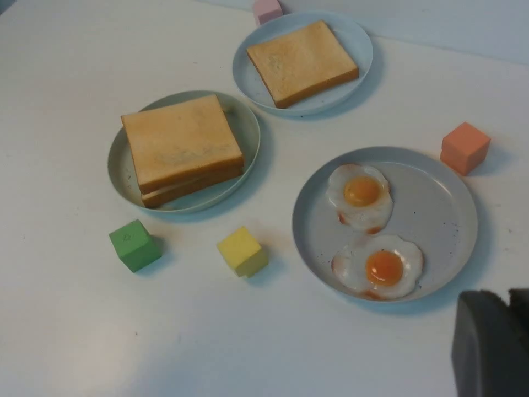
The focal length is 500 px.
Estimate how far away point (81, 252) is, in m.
0.565
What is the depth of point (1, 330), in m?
0.524
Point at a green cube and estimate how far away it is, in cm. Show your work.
Position in the image: (135, 245)
Edges: (124, 226), (146, 265)
Apparent size = sqrt((146 - 124)**2 + (265 - 226)**2) = 45 px
Physical size ~ 4.8 cm
Depth = focal length * physical size / apparent size = 500 * 4.8 / 45 = 53.3 cm
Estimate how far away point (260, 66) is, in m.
0.666
